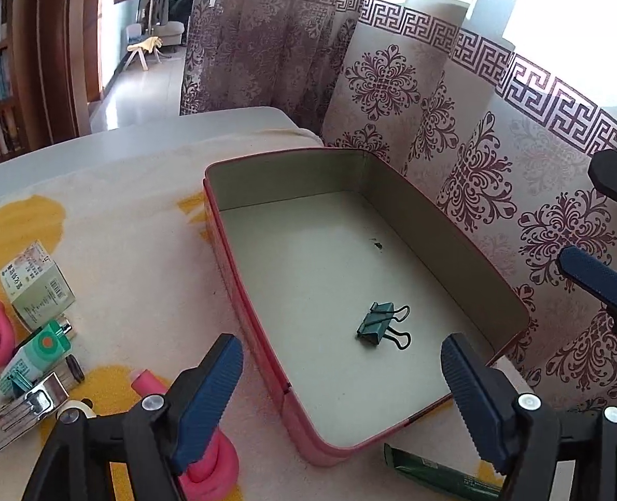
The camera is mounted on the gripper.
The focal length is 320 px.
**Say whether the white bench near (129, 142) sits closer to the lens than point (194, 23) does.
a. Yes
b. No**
a. Yes

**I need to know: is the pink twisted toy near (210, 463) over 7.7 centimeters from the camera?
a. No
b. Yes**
b. Yes

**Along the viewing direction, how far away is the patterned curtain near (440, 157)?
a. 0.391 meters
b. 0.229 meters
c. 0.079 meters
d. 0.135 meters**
a. 0.391 meters

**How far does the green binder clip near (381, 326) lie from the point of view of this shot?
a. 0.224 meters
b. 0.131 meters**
a. 0.224 meters

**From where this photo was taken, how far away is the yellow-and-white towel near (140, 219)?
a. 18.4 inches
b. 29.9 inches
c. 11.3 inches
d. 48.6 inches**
c. 11.3 inches

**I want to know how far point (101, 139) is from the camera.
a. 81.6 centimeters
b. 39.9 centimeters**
b. 39.9 centimeters

